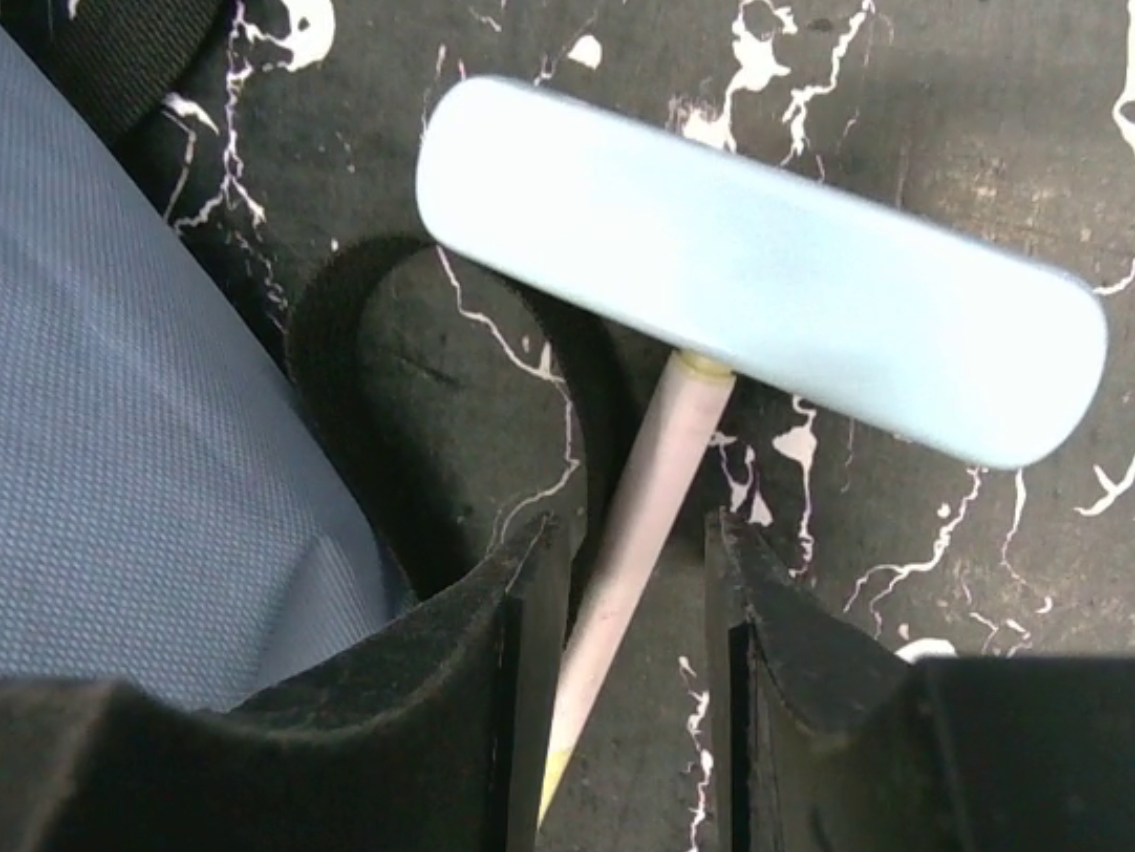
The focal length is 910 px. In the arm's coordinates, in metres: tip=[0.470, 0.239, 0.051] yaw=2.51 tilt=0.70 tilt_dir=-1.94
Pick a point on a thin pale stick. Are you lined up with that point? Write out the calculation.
Thin pale stick: at (661, 458)
Spot straight below the gripper: (653, 504)
Offset right in the image ≈ 0.002 m
Offset up in the image ≈ 0.010 m
Image right, in the arm's axes = (cos(yaw), sin(yaw)) = (cos(2.51), sin(2.51)) = (-0.807, 0.590)
Image up, in the arm's axes = (-sin(yaw), cos(yaw)) = (-0.590, -0.807)
Move = offset right × image right + offset up × image up = 0.002 × (-0.807, 0.590) + 0.010 × (-0.590, -0.807) = (-0.008, -0.007) m
Goal = tip + move = (0.470, 0.239) + (-0.008, -0.007) = (0.462, 0.232) m
Distance to move = √((-0.008)² + (-0.007)²) = 0.011 m
Lined up (within 0.02 m)? 0.011 < 0.02, so yes
